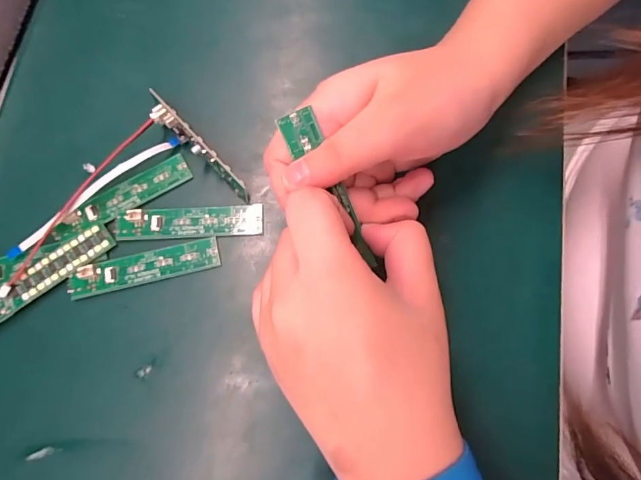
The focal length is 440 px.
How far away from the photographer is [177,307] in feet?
0.80

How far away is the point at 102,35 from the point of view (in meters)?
0.28

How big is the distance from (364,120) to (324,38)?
0.13 metres

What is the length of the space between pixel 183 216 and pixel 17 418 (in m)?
0.14

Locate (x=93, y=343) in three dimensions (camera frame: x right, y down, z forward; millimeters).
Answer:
(-124, 56, 238)

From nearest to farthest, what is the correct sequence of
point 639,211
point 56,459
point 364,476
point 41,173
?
point 364,476 < point 639,211 < point 56,459 < point 41,173

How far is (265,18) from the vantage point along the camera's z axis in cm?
28.5

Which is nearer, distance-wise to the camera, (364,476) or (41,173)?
(364,476)

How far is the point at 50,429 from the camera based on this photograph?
0.23 meters

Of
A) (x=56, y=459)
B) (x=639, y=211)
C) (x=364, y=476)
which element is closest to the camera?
(x=364, y=476)

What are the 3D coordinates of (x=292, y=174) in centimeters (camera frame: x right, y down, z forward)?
(-1.3, -2.9, 19.5)

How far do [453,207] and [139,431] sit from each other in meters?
0.21

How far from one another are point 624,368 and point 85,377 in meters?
0.26

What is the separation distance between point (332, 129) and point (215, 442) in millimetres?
169

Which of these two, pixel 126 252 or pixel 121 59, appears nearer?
pixel 126 252

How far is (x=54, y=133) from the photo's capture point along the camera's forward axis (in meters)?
0.27

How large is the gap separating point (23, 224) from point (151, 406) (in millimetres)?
129

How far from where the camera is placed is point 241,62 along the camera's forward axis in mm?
280

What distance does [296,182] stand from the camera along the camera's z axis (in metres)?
0.19

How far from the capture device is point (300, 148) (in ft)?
0.65

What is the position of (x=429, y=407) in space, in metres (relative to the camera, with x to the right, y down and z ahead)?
(0.041, 0.063, 0.164)

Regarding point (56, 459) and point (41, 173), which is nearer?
point (56, 459)

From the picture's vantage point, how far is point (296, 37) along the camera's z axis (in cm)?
28.3
